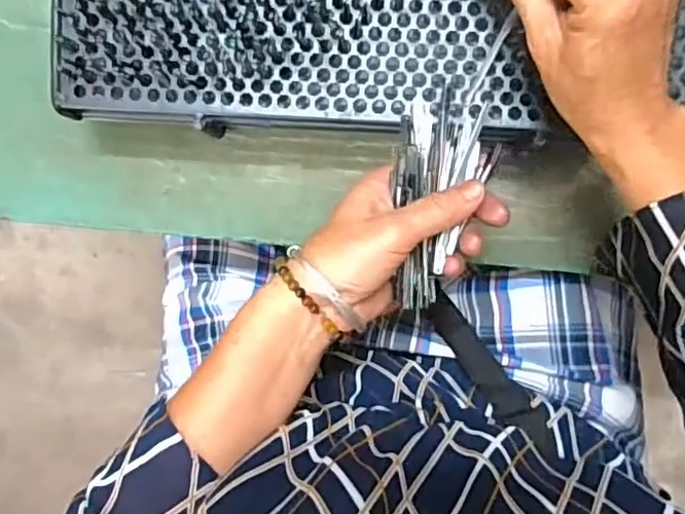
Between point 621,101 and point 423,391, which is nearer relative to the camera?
point 621,101

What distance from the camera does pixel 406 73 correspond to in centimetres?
37.4

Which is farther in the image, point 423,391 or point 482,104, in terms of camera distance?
point 423,391

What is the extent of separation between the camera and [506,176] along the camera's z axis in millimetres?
434

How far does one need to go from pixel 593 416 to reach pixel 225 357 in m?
0.286

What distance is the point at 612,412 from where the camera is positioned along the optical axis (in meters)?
0.466

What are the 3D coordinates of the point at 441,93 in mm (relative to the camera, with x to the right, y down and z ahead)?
(61, -100, 372)

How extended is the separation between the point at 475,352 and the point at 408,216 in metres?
0.174

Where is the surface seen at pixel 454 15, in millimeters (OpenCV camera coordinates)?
(68, -146, 369)

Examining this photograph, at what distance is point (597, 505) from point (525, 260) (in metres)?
0.192

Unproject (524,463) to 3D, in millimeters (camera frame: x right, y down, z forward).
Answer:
(97, 111, 327)

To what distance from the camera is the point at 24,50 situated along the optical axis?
446mm

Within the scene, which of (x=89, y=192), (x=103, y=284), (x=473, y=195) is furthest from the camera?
(x=103, y=284)

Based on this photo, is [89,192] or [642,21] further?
[89,192]

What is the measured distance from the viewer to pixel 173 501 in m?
0.326

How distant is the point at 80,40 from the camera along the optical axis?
0.375m

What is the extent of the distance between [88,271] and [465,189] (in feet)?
3.021

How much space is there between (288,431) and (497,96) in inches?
9.22

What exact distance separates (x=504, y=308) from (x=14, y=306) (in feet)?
3.121

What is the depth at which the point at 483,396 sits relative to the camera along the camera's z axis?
42.1 centimetres

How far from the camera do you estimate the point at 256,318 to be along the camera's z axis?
1.075ft

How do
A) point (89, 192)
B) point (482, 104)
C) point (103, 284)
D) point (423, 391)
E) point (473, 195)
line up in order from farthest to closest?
1. point (103, 284)
2. point (89, 192)
3. point (423, 391)
4. point (482, 104)
5. point (473, 195)

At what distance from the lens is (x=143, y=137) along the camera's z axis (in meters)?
0.443
